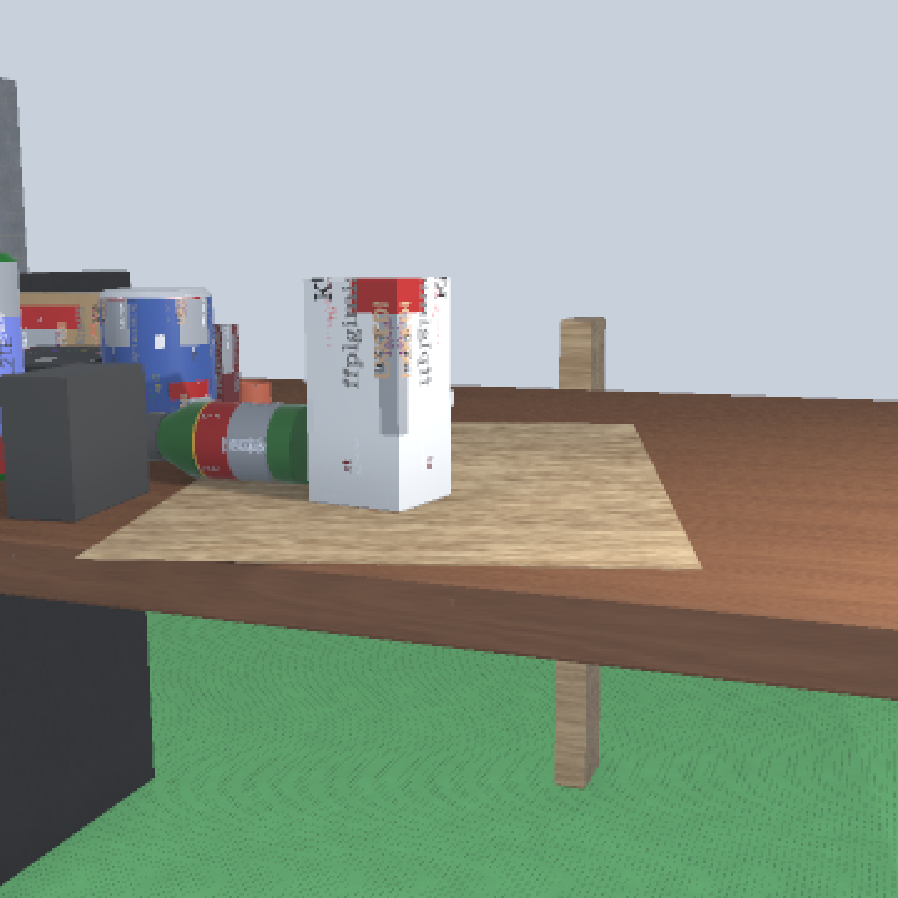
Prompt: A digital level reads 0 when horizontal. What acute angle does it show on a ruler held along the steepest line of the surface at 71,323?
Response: ~90 degrees.

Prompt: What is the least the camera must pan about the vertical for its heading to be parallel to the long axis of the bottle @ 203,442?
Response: ~70 degrees.

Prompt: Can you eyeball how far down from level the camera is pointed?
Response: ~9 degrees.

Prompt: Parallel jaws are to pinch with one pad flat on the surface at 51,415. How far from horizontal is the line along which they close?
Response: ~0 degrees.

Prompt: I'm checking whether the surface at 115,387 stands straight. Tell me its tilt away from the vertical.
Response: ~0 degrees.

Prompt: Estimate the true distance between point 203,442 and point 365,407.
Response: ~0.122 metres.

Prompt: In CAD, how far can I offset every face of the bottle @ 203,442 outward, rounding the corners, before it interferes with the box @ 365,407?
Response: ~0.027 metres.

